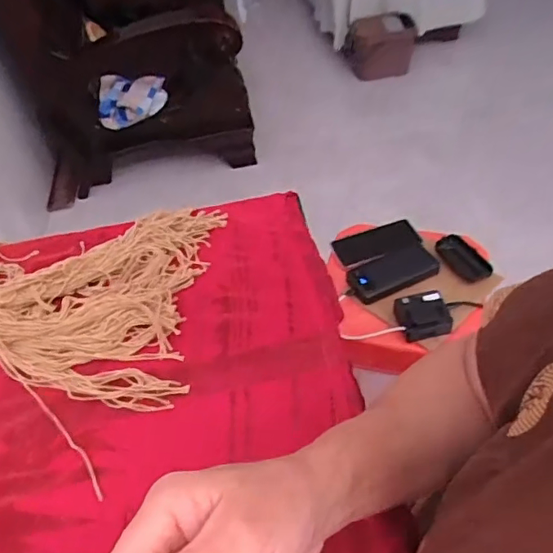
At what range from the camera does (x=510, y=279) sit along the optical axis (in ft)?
6.337

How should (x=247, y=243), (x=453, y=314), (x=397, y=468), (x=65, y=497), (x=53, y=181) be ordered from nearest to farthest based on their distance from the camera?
(x=397, y=468) → (x=65, y=497) → (x=247, y=243) → (x=453, y=314) → (x=53, y=181)

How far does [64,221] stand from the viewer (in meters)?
2.012

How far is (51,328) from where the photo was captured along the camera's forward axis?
1.631 feet

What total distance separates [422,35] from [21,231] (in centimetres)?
190.7

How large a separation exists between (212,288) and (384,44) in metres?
2.042

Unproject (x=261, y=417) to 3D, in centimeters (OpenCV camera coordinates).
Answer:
(-1.2, 11.6, 42.7)

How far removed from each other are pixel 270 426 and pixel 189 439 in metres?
0.066

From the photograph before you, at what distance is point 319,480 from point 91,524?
21.2 cm

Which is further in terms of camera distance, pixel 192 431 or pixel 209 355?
pixel 209 355

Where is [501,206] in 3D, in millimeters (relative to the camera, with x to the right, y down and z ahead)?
(824, -257, 1937)

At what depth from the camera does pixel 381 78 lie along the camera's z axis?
231.1 centimetres

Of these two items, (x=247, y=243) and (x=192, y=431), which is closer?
(x=192, y=431)

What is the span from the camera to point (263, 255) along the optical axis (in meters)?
0.541

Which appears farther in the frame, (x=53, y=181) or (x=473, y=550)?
(x=53, y=181)

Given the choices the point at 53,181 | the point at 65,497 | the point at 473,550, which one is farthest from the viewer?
the point at 53,181

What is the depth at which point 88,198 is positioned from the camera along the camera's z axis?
2.008 m

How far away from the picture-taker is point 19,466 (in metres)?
0.416

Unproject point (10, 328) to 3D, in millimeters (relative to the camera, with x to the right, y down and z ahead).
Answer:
(-255, 50, 494)

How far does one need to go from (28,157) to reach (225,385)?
1.678 meters

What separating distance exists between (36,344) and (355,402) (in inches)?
11.88

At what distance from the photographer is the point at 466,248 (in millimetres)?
956

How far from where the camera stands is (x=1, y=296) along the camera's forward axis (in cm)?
51.3
